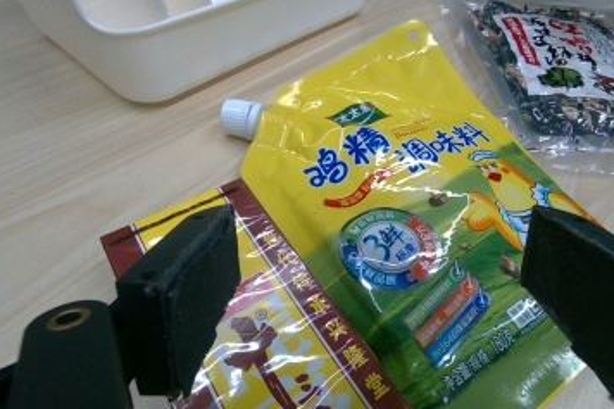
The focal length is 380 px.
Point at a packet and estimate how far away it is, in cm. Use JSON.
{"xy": [397, 183], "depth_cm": 18.0}
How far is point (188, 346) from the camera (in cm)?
6.9
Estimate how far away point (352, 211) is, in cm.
17.1
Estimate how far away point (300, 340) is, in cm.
12.5
